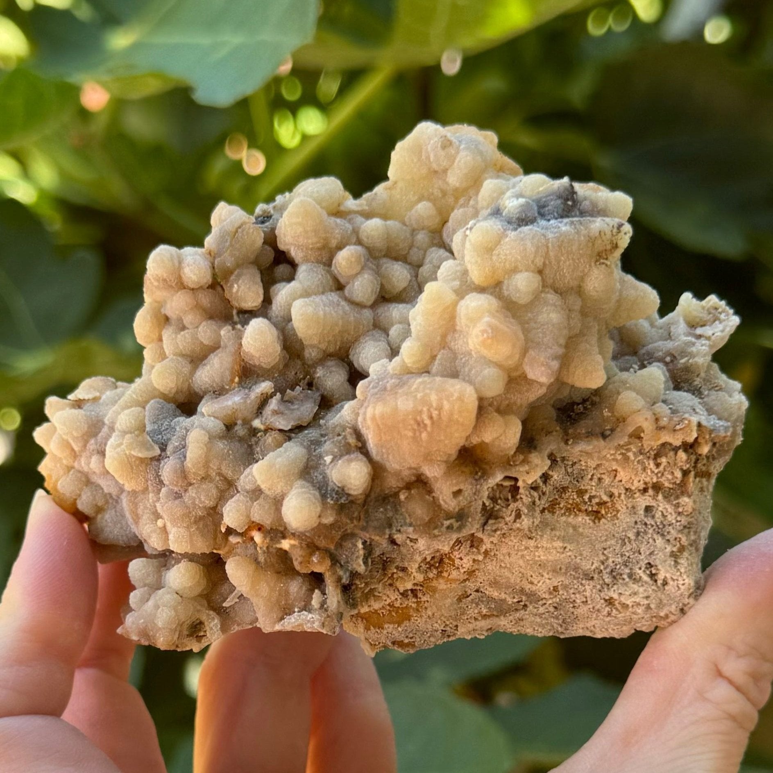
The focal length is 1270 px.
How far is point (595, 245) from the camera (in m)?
0.239
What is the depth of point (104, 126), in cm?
37.9
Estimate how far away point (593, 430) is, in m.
0.249
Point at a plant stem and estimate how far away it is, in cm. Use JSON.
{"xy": [321, 140], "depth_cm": 37.1}
